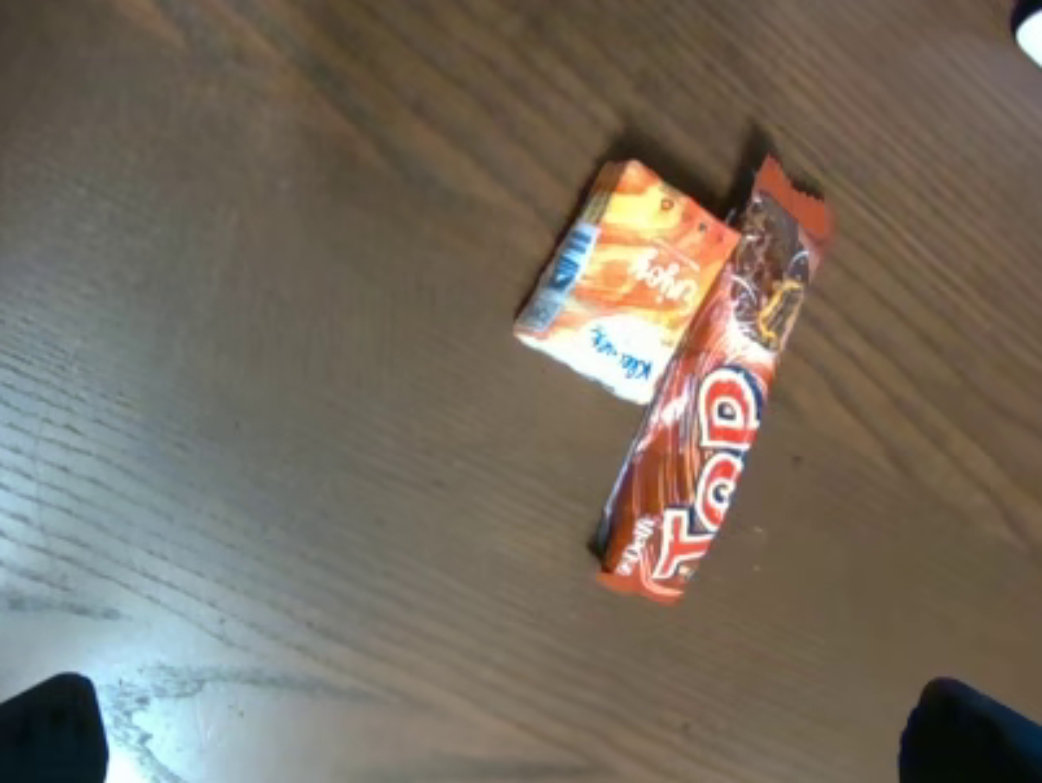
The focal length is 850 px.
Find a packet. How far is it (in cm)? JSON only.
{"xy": [685, 462], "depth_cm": 32.8}
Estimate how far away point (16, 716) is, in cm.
8.4
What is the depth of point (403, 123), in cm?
28.7
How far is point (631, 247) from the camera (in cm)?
29.2
